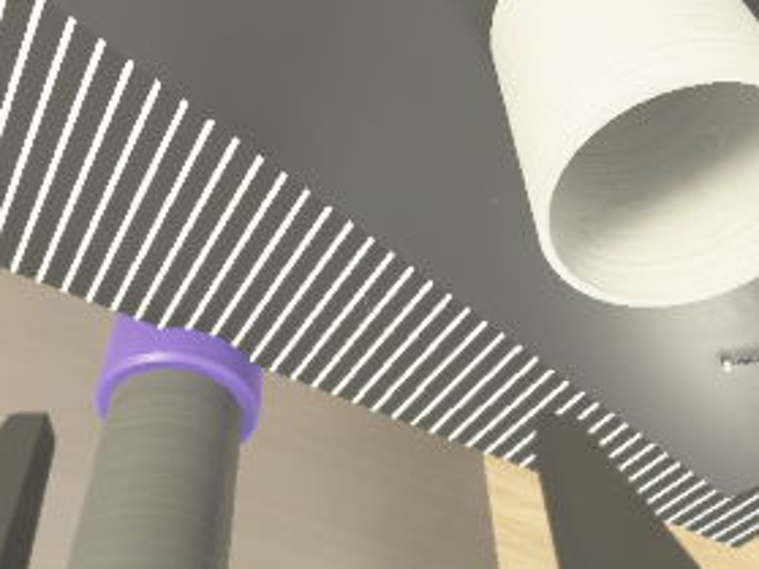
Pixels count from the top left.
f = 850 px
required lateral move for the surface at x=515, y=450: right
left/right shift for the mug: 14 cm right
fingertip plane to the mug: 18 cm
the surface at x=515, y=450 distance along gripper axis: 22 cm
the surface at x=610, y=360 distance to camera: 45 cm
